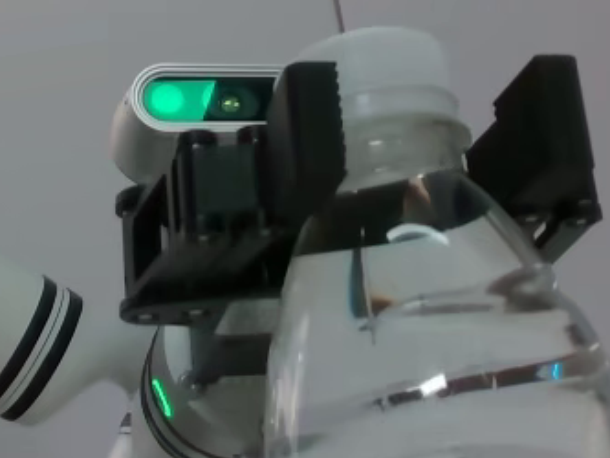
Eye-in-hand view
The depth of the point at (283, 10) is 76.1cm.
The point at (11, 57) is at a depth of 74.5cm.
Between the point at (583, 35) and the point at (129, 26), the distance is 31.5cm.
